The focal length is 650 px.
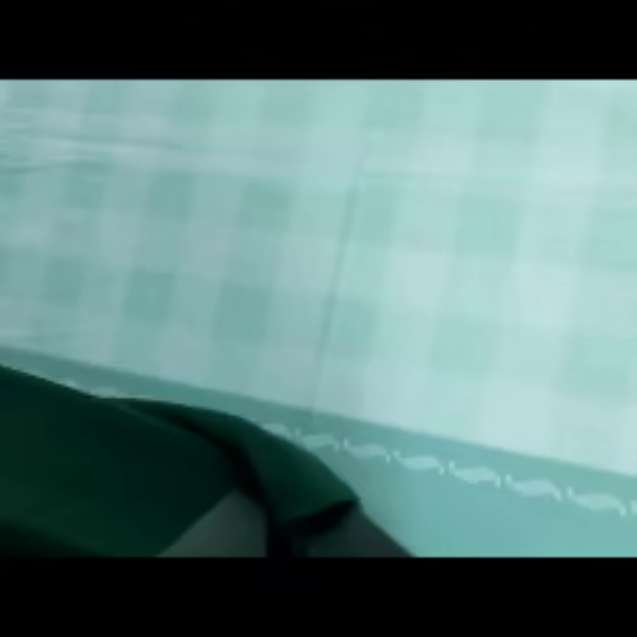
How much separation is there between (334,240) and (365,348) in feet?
0.267

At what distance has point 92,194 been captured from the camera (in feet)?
1.743

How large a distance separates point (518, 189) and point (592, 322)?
100mm

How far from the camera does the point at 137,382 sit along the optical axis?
1.632ft

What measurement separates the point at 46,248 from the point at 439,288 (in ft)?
1.042

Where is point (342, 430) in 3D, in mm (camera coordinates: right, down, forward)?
(45, 53, 447)

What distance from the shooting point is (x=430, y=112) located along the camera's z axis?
45.1cm

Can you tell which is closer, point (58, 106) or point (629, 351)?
point (629, 351)

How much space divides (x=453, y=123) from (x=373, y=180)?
64 millimetres

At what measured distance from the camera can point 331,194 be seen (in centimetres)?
46.8

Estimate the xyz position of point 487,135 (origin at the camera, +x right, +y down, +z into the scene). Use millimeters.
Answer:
(142, -147, 439)

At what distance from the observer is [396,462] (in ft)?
1.421

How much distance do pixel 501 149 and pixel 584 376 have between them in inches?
6.26

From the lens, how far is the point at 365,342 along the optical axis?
450 millimetres

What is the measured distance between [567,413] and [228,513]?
0.318 metres

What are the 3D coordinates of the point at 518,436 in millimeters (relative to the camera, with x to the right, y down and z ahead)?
(153, 52, 413)

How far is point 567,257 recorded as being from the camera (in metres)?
0.418

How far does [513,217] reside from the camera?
16.97 inches

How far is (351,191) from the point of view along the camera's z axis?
464 mm
